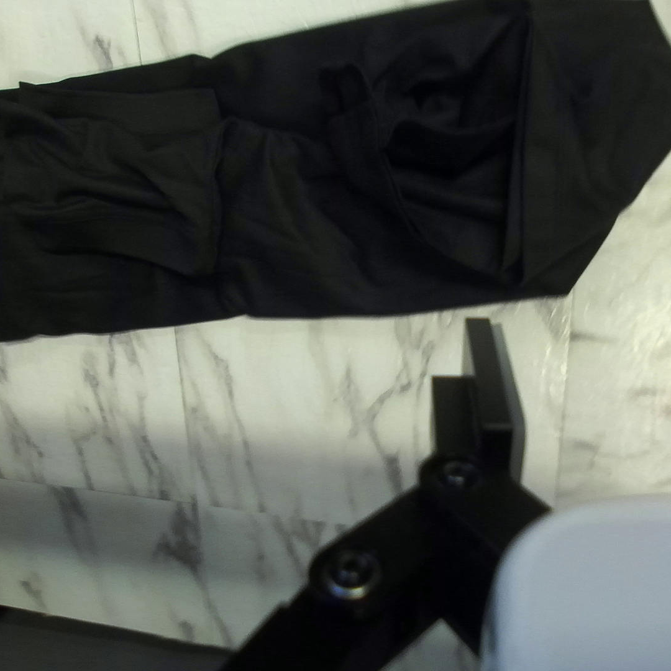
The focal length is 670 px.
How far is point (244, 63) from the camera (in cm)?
44.1
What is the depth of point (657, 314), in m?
0.45
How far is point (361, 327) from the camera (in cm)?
50.3
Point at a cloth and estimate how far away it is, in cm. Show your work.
Position in the image: (390, 164)
Edge pixels: (275, 38), (308, 317)
Span in pixels = √((308 − 275)² + (317 − 38)²) = 281 px
Physical span ≈ 18.8 cm
Distance = focal length × physical span / span in pixels = 670 × 18.8 / 281 = 44.8 cm
